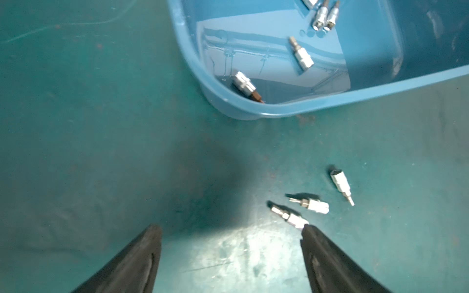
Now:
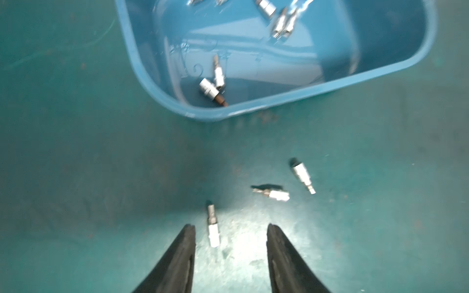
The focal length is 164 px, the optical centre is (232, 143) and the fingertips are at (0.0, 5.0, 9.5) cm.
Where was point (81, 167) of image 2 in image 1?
[93, 166]
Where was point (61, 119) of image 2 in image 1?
[70, 107]
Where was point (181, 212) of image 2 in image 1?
[209, 222]
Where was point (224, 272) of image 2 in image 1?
[255, 292]
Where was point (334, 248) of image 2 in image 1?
[372, 265]
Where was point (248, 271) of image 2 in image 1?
[281, 290]
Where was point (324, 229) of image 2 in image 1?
[362, 245]
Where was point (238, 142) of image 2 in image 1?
[273, 145]
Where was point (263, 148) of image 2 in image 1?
[299, 153]
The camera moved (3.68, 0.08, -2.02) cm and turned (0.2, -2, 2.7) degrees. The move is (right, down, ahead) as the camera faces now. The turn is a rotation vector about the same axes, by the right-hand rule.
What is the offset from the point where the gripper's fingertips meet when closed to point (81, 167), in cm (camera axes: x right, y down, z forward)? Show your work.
Same point in image 1: (93, 166)
Lens distortion: small
With the camera's turn undone = (93, 166) rotated by (-0.2, 2, -2.7) degrees = (104, 172)
Disparity in x = 104 - 81 = 23 px
Pixels from centre = 104 - 232 = -128 px
Depth = (focal length · move right - pixels from centre · move ahead) / disparity = (164 · 3.68 - (-128) · (-2.02)) / 23 = (603.52 - 258.56) / 23 = 344.96 / 23 = 15.0 cm
Right of the camera = (x - centre x) · depth / focal length = (81 - 232) · 15.0 / 164 = -13.8 cm
Down from the camera = (y - centre y) · depth / focal length = (167 - 143) · 15.0 / 164 = 2.2 cm
Offset = (right, down, depth) - fingertips = (-13.8, 2.2, 15.0) - (0.0, 5.0, 9.5) = (-13.8, -2.8, 5.5) cm
Between the fingers? no
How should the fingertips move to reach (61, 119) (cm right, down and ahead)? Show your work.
Same point in image 1: (70, 107)
Lens distortion: small
With the camera's turn undone = (70, 107) rotated by (-0.2, 2, -2.7) degrees = (80, 116)
Disparity in x = 80 - 61 = 19 px
Pixels from centre = 80 - 232 = -152 px
Depth = (focal length · move right - pixels from centre · move ahead) / disparity = (164 · 3.68 - (-152) · (-2.02)) / 19 = (603.52 - 307.04) / 19 = 296.48 / 19 = 15.6 cm
Right of the camera ≈ -16.3 cm
Down from the camera ≈ -2.1 cm
Offset = (right, down, depth) - fingertips = (-16.3, -2.1, 15.6) - (0.0, 5.0, 9.5) = (-16.3, -7.1, 6.1) cm
Between the fingers? no
